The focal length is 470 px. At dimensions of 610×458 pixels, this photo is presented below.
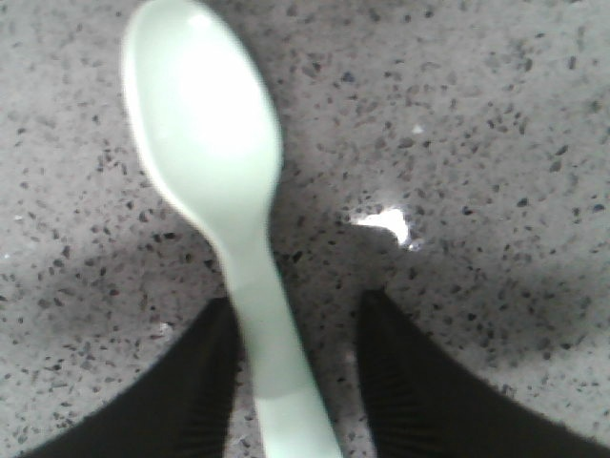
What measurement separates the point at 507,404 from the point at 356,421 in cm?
6.4

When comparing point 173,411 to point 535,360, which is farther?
point 535,360

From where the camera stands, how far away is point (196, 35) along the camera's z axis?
0.097 m

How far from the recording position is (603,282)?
113mm

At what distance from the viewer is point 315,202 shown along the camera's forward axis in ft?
0.369

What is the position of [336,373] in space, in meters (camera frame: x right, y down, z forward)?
(0.011, 0.043, 0.124)

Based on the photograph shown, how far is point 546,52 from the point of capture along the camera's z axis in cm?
10.4

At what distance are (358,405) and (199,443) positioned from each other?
6.0 centimetres

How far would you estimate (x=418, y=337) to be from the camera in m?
0.094

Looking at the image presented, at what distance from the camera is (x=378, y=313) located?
0.104 m

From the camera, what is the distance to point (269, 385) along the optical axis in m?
0.116

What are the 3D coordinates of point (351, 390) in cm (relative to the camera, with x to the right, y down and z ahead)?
(1.5, 4.8, 12.5)

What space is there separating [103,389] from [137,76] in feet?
0.260

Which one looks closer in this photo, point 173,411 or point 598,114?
point 173,411

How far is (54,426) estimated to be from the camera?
126 millimetres

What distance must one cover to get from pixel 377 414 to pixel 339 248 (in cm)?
3.8

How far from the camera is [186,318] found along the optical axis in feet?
0.393

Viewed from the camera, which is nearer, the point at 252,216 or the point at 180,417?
the point at 180,417

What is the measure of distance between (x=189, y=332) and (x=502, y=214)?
76mm

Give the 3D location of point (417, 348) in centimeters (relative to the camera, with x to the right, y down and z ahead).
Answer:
(2.4, 2.6, 8.9)

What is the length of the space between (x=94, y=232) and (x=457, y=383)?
86 millimetres
